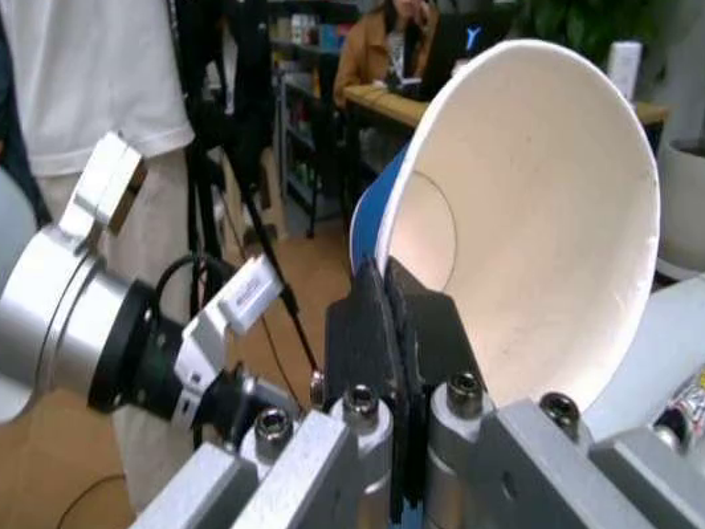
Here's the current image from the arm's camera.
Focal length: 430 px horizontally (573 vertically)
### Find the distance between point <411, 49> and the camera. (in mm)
Estimated at 2106 mm.

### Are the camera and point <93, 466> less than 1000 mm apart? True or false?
False.

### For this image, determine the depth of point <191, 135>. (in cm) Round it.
I'd say 86 cm.

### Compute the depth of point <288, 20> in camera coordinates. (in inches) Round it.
About 124 in from the camera.

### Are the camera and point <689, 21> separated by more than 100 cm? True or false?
True.

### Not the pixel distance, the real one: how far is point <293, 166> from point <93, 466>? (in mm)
About 2140 mm, straight-line.

